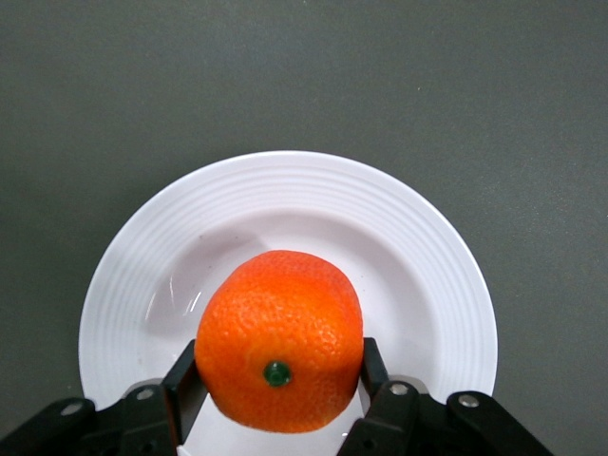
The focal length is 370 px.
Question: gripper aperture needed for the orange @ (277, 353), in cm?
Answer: Roughly 5.9 cm.

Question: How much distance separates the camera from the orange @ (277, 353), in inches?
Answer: Somewhere near 4.7 in.

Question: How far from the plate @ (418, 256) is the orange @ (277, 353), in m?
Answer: Estimated: 0.106 m.

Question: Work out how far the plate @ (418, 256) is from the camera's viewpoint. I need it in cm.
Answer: Maybe 19.5 cm.

